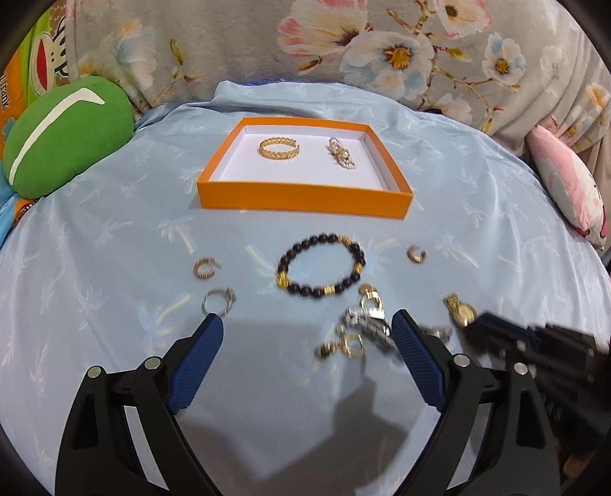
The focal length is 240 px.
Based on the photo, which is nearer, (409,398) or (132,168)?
(409,398)

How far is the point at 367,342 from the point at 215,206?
17.9 centimetres

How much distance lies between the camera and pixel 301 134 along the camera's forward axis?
35.2 cm

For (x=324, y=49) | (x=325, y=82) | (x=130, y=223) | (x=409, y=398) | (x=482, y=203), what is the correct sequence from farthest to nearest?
(x=325, y=82) → (x=324, y=49) → (x=482, y=203) → (x=130, y=223) → (x=409, y=398)

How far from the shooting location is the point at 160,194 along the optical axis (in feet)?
0.752

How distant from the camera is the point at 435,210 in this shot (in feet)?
0.808

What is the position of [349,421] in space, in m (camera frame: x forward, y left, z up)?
(0.102, -0.025, -0.096)

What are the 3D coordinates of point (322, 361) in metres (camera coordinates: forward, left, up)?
(0.128, -0.010, -0.067)

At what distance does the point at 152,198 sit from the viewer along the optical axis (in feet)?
0.733

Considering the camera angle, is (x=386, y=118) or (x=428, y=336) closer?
(x=428, y=336)

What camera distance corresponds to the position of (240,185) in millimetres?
199

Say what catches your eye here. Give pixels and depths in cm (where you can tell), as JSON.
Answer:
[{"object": "gold watch", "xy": [462, 311], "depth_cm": 15.0}, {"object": "pink pillow", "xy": [569, 187]}, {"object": "green cushion", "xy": [65, 134]}, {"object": "black bead bracelet", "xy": [321, 267]}, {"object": "silver ring", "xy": [219, 301]}, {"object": "silver watch", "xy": [369, 326], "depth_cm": 13.8}]

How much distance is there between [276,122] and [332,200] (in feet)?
0.708

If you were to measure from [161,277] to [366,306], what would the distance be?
15.5 centimetres

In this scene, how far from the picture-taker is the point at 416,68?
377mm

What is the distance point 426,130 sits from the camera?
386mm

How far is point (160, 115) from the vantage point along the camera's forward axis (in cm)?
41.0

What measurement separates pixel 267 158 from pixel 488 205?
1.067ft
